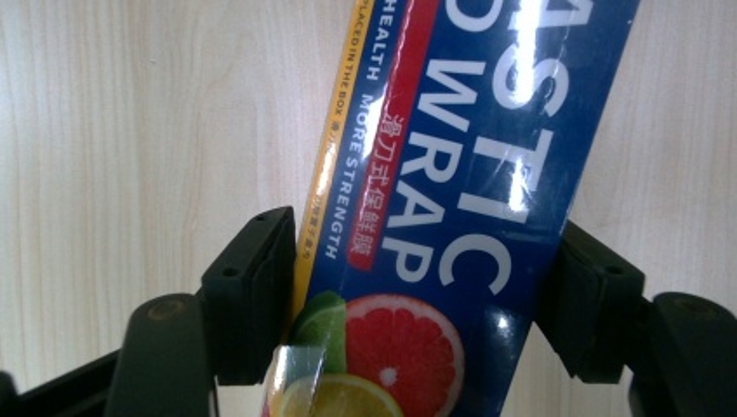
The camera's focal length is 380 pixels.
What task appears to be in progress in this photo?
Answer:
Grasping a box of plastic wrap
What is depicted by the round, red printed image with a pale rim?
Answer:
A sliced citrus fruit
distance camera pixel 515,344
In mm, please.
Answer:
69
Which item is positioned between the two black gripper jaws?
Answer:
A blue box of plastic wrap is between the two black jaws.
